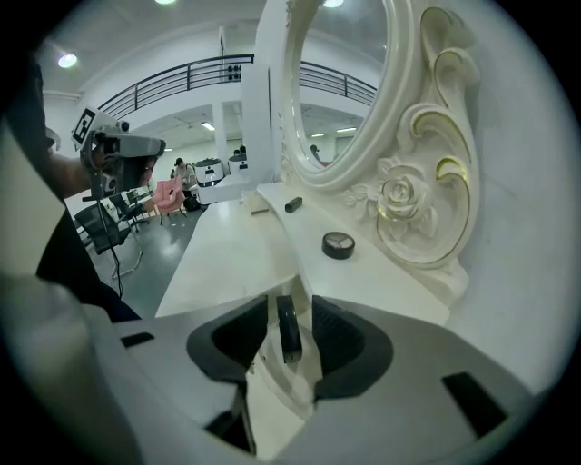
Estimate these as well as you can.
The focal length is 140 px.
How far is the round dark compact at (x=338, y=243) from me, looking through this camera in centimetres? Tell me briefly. Around 19.4 cm.
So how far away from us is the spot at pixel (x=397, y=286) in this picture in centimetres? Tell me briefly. The camera is 13.6 cm from the spot at pixel (x=397, y=286).
